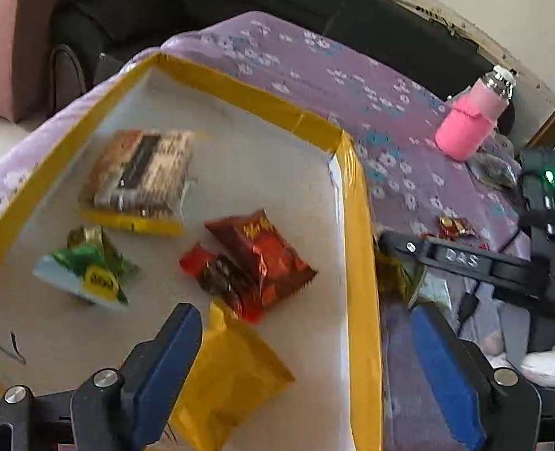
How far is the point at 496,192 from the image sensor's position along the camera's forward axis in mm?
540

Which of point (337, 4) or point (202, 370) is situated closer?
point (202, 370)

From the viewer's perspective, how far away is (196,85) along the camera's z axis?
0.322 metres

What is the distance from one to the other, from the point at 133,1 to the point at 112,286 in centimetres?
136.7

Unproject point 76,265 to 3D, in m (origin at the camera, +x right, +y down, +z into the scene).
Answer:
(-0.103, 0.021, 0.156)

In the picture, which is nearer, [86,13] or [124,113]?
[124,113]

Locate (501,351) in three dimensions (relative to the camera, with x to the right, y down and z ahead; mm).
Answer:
(148, 87, 186)

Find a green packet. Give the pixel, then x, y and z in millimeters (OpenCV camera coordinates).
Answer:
(87, 269), at (-98, 23, 159)

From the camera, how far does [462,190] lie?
476 mm

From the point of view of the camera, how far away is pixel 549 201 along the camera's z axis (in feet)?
0.604

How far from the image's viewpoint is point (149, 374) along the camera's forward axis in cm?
7.8

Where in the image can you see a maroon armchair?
(42,5)

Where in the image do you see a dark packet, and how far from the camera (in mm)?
[491,171], 568 mm

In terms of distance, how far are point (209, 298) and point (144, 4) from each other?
1.395 metres

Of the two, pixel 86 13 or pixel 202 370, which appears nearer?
pixel 202 370

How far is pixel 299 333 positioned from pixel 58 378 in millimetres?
154

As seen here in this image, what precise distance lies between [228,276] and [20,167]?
180mm

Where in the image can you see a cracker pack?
(137,173)

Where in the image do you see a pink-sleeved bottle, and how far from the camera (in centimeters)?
[469,123], 49.7 centimeters

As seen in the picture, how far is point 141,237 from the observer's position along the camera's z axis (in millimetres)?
214

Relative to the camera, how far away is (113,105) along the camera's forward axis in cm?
25.1

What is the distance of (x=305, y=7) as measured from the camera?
132.1 cm

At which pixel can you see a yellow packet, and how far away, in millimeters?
(227, 376), 161 millimeters
